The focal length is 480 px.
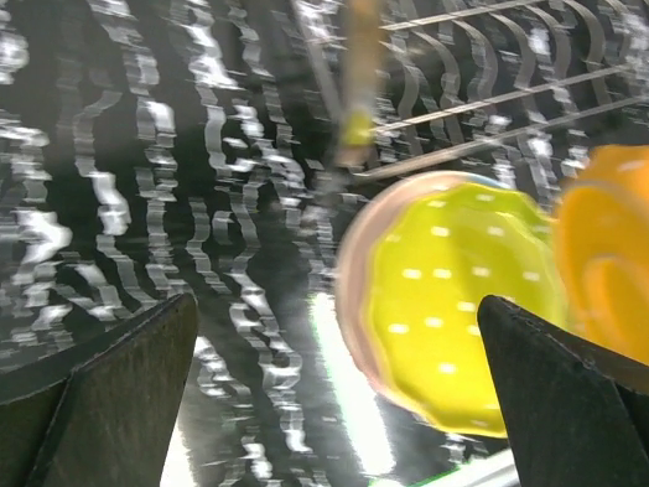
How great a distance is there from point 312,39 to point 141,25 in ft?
0.480

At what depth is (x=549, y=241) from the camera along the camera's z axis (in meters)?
0.392

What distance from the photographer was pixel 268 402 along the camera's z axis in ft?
1.276

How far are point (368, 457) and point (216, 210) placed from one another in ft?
0.788

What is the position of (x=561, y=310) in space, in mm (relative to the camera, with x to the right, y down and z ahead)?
(192, 54, 380)

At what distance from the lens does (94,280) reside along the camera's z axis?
38.3cm

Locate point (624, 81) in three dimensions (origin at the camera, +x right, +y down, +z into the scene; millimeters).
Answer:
(312, -169, 483)

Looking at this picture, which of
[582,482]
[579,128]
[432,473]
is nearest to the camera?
[582,482]

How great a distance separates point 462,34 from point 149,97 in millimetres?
296

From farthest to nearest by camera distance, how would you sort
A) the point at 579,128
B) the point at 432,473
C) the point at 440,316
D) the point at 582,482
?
the point at 579,128 > the point at 432,473 > the point at 440,316 > the point at 582,482

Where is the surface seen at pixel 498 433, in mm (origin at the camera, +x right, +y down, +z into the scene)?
(130, 141, 351)

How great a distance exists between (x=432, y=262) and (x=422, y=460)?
0.558 ft

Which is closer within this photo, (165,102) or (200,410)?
(200,410)

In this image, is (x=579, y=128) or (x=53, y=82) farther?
(x=579, y=128)

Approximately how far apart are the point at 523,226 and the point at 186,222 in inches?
10.89

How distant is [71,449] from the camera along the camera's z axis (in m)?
0.083

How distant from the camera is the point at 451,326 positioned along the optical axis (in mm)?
371

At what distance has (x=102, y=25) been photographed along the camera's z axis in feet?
1.354

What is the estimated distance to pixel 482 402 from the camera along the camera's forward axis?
364 mm

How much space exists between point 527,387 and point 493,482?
1.154ft

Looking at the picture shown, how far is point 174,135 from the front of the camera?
0.408 meters

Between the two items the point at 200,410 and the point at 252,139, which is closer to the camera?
the point at 200,410

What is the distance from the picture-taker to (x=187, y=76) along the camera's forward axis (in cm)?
41.7
